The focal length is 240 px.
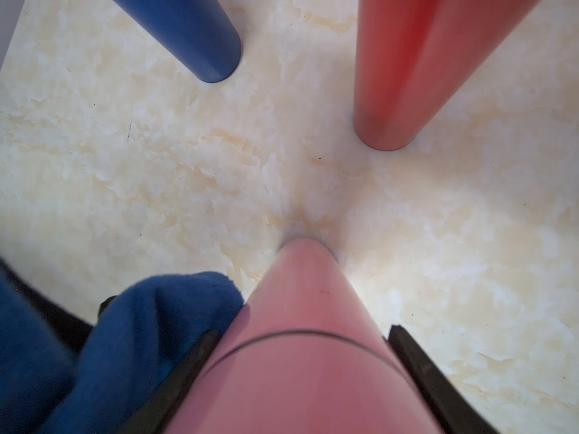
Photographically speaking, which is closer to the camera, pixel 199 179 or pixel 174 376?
pixel 174 376

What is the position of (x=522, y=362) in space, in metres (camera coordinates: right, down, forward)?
(0.200, 0.116, 0.205)

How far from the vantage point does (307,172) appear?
26.2 centimetres

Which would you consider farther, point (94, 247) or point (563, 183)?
point (94, 247)

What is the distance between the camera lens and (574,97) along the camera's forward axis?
0.206 m

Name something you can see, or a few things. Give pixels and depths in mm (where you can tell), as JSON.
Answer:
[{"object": "upright pink thermos", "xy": [305, 286]}, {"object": "worktop", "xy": [485, 226], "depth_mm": 217}]

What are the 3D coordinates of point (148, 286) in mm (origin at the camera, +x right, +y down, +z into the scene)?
(-54, 25, 96)

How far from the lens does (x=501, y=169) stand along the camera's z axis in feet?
0.710

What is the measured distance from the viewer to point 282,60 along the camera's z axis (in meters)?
0.276

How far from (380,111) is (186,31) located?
0.586 feet

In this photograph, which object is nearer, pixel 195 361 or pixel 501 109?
pixel 195 361

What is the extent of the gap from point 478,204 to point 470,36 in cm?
17.5

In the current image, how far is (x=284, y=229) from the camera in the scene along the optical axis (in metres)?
0.264

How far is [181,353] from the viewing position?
96mm

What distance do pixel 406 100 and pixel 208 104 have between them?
0.235m

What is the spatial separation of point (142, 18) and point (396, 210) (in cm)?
26.5

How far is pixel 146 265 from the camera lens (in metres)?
0.301

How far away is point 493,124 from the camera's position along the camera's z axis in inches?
8.68
